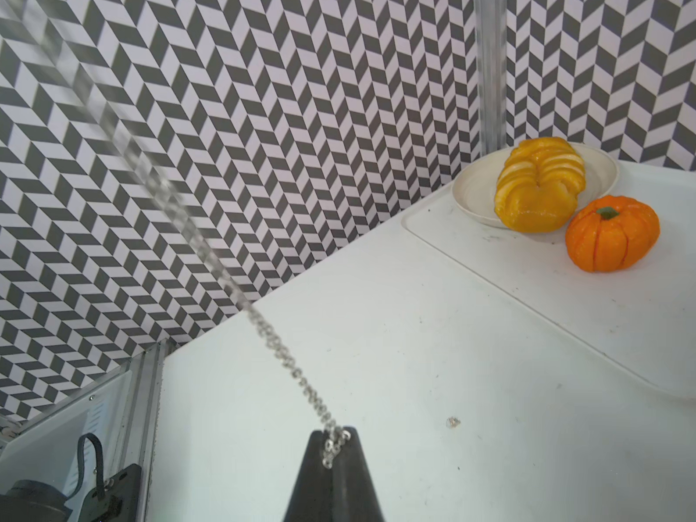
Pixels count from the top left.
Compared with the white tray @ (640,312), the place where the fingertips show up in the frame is lower.
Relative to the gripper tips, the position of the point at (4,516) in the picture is lower.
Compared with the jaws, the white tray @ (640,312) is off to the right.
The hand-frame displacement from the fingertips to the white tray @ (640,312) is 300 mm to the right, 68 mm down and 165 mm forward.
